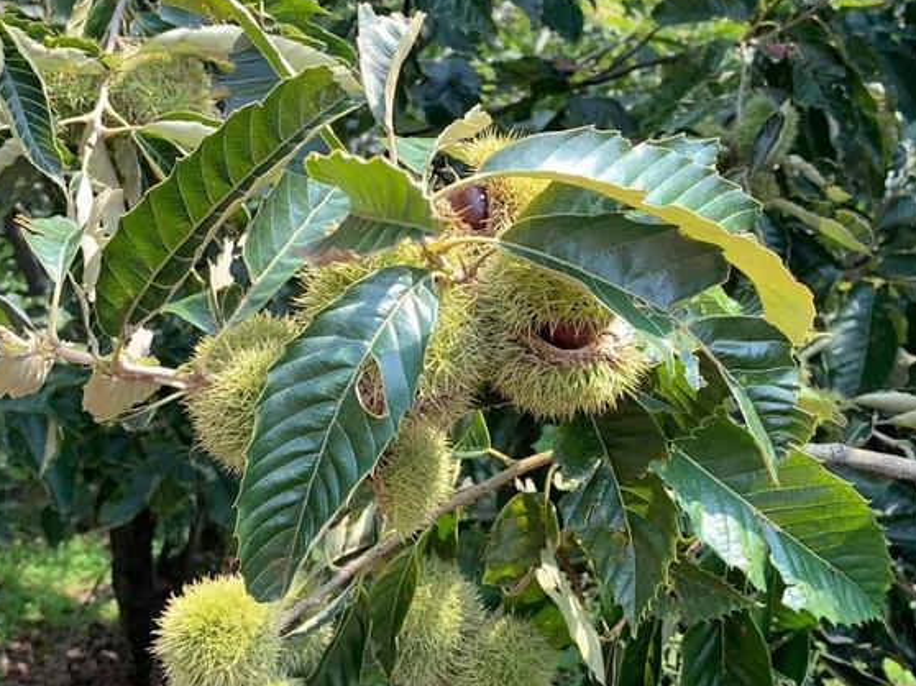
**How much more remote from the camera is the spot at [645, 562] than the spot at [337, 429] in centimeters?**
12.9 centimetres

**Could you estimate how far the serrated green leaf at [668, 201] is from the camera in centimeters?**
65.9 centimetres

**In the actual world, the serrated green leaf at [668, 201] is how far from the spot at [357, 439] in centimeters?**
15.8 centimetres

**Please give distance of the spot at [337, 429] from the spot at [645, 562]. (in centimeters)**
20.0 centimetres

